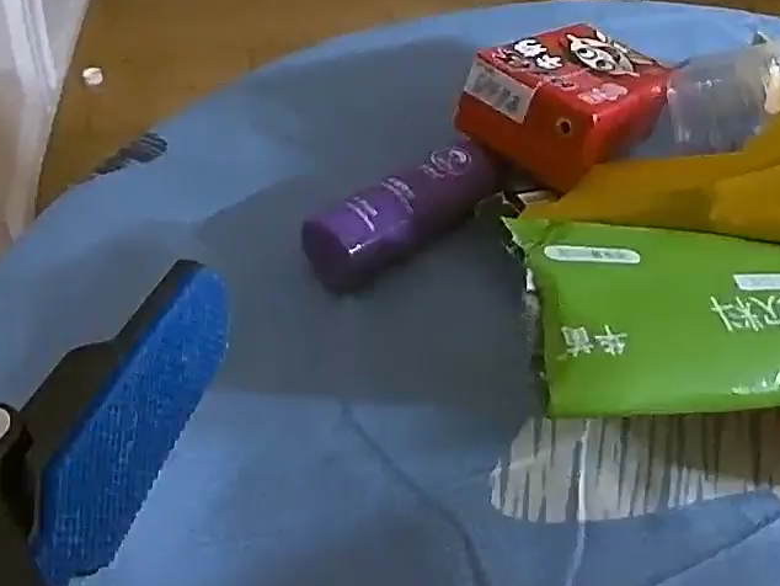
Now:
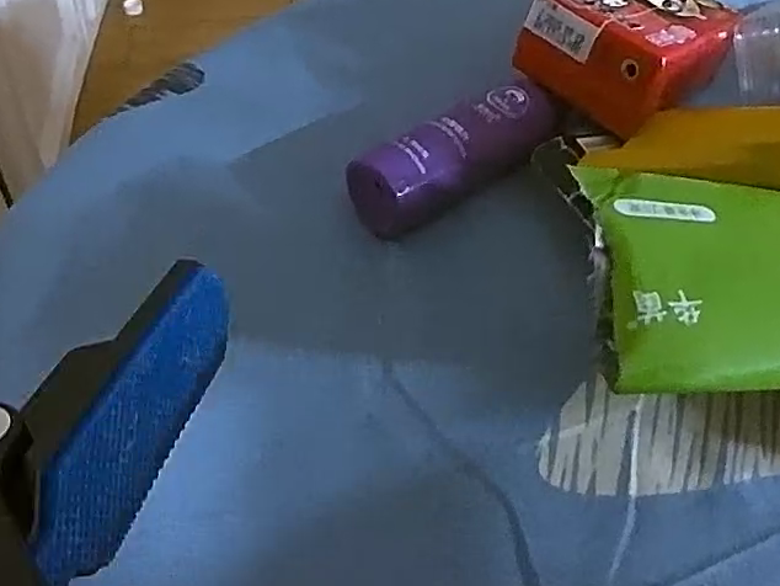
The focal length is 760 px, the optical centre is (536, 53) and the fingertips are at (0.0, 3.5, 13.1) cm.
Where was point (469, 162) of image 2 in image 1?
[416, 219]
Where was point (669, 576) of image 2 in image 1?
out of view
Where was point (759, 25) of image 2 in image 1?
[691, 78]
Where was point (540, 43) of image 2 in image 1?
[480, 106]
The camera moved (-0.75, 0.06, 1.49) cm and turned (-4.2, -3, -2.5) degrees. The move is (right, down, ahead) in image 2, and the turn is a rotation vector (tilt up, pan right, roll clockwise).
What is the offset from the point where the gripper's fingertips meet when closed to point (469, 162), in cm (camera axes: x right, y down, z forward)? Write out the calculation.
Same point in image 1: (416, 219)
Lens distortion: too large to triangulate
Estimated depth ≈ 21.4 cm
Right of the camera = (x − centre x) × depth ÷ focal length = (469 − 536) × 21.4 ÷ 760 = -1.9 cm
Down from the camera = (y − centre y) × depth ÷ focal length = (162 − 53) × 21.4 ÷ 760 = 3.1 cm
From the fingertips = (right, down, depth) − fingertips = (-1.9, 3.1, 21.4) − (0.0, 3.5, 13.1) = (-1.9, -0.4, 8.3) cm
Would closing now pinch that exact spot? no
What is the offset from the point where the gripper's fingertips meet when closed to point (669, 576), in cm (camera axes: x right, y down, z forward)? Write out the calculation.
Same point in image 1: out of view, so can't triangulate
Estimated depth ≈ 14.4 cm
Right of the camera ≈ 3.1 cm
Down from the camera ≈ 12.2 cm
From the fingertips = (right, down, depth) − fingertips = (3.1, 12.2, 14.4) − (0.0, 3.5, 13.1) = (3.1, 8.7, 1.3) cm
Would closing now pinch that exact spot? no
